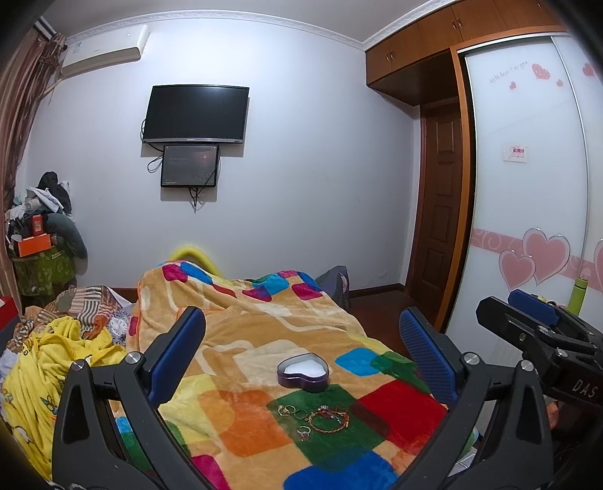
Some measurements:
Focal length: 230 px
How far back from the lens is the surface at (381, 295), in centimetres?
Looks like 231.8 cm.
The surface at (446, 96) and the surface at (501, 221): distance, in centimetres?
Somewhere around 146.7 cm.
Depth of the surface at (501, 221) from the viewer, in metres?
Estimated at 0.874 m.
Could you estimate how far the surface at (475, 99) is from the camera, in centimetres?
Roughly 87.9 cm.
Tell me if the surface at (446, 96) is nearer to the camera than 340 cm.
Yes
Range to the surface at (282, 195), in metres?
It's about 1.738 m away.
